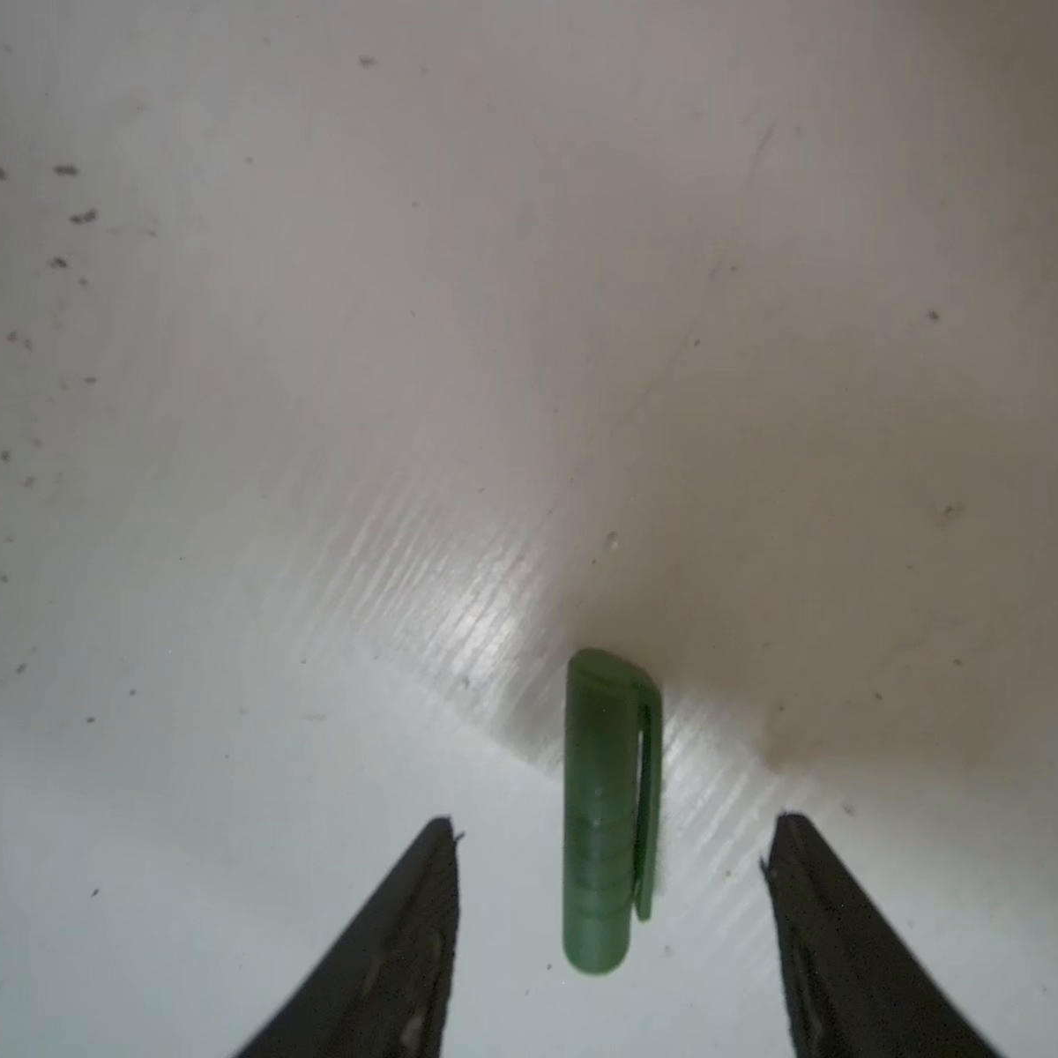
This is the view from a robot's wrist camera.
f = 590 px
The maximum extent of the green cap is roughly 5.7 cm.
